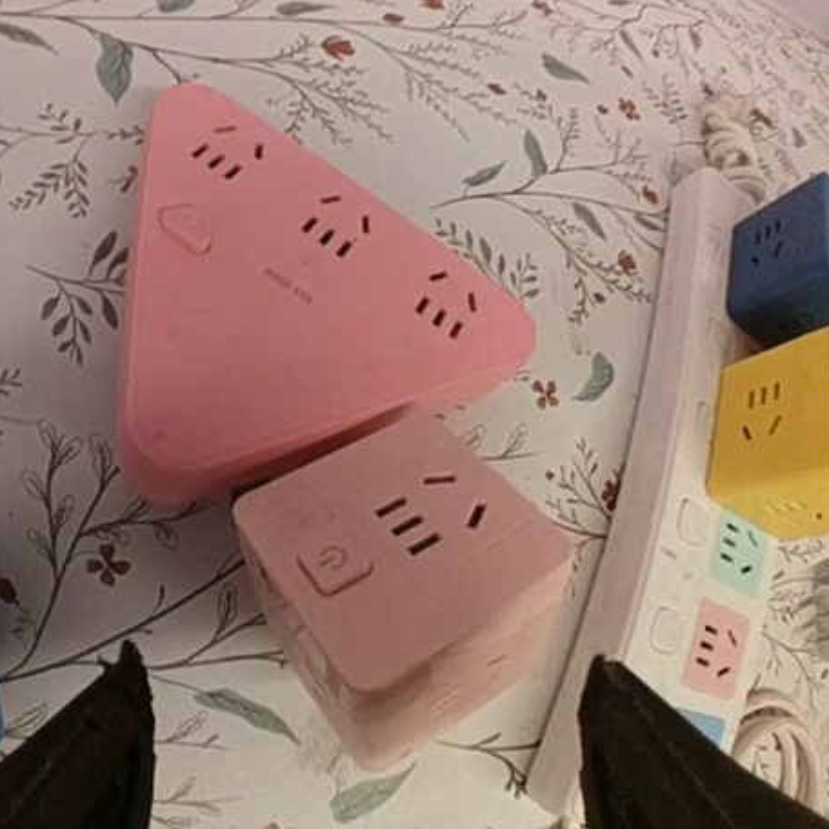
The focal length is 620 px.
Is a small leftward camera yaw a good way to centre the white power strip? No.
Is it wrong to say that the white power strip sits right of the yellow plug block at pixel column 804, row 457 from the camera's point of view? Yes.
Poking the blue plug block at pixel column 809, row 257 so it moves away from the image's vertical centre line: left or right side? Left.
